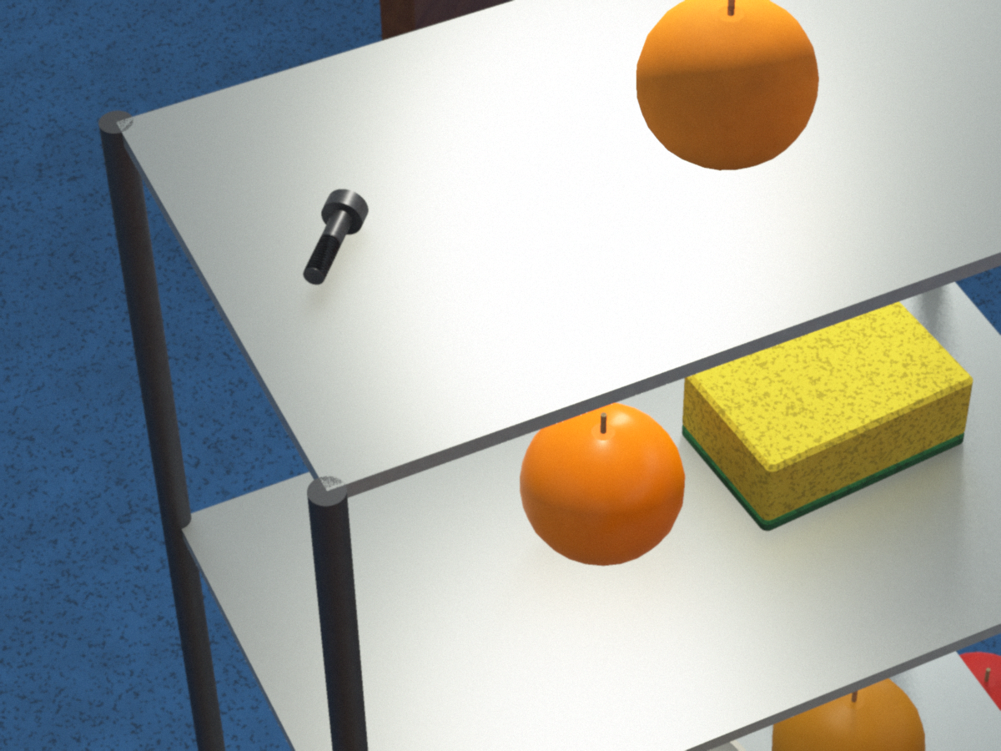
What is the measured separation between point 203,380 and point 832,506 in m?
1.981

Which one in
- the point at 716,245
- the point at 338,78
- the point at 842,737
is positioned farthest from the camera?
the point at 842,737

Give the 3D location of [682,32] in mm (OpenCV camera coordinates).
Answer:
(63, -119, 935)

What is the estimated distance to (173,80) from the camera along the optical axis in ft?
11.297

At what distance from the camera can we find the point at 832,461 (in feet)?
3.712

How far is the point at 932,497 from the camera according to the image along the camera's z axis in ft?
3.788

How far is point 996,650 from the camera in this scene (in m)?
2.787

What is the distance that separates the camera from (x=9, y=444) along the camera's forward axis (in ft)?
9.867

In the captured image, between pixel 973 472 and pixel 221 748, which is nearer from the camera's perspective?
pixel 973 472

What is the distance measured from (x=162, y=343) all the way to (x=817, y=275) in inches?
11.11

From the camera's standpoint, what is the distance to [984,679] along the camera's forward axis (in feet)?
5.122

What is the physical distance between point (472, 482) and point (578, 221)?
23.9 centimetres

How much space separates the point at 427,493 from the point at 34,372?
1.990 meters

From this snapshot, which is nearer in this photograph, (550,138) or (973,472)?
(550,138)

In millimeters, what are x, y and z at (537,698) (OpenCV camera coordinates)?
(15, 130, 1083)

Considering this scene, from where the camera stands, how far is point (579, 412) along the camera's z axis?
0.894m

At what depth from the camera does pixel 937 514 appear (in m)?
1.148
